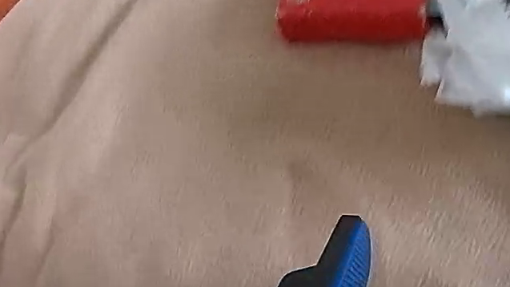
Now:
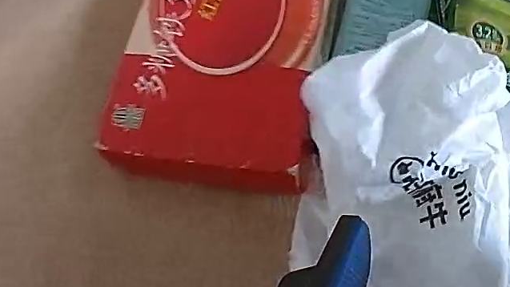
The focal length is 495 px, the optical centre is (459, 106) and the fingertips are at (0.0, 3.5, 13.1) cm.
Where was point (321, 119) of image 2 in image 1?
out of view
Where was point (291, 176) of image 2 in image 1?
[420, 17]
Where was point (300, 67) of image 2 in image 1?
out of view
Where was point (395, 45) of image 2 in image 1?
out of view
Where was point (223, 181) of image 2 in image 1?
[370, 32]
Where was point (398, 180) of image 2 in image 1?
out of view
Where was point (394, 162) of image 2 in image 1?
out of view
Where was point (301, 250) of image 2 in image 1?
[429, 69]
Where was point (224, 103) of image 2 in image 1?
out of view
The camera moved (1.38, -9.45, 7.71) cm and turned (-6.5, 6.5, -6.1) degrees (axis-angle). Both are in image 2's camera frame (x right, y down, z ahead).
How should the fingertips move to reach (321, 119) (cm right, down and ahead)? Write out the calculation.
In image 1: out of view, so can't triangulate
Depth by eye ≈ 12.5 cm
Right of the camera = (x - centre x) · depth / focal length = (321 - 459) · 12.5 / 495 = -3.5 cm
Down from the camera = (y - centre y) · depth / focal length = (119 - 106) · 12.5 / 495 = 0.3 cm
Offset = (right, down, depth) - fingertips = (-3.5, 0.3, 12.5) - (0.0, 3.5, 13.1) = (-3.5, -3.2, -0.6) cm
Between the fingers? no
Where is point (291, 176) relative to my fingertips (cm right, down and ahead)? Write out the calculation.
In image 1: (420, 17)
Lens distortion: small
With the camera's turn undone = (420, 17) rotated by (6.5, -6.5, 6.1) degrees = (374, -51)
Disparity in y = -51 - 176 = -227 px
Pixels from centre = -51 - 106 = -157 px
Depth = (focal length · move down - pixels from centre · move ahead) / disparity = (495 · (-9.45) - (-157) · 7.71) / (-227) = (-4677.75 - (-1210.47)) / (-227) = -3467.28 / (-227) = 15.3 cm
Right of the camera ≈ -5.4 cm
Down from the camera ≈ 2.3 cm
Offset = (right, down, depth) - fingertips = (-5.4, 2.3, 15.3) - (0.0, 3.5, 13.1) = (-5.4, -1.2, 2.2) cm
Between the fingers? no
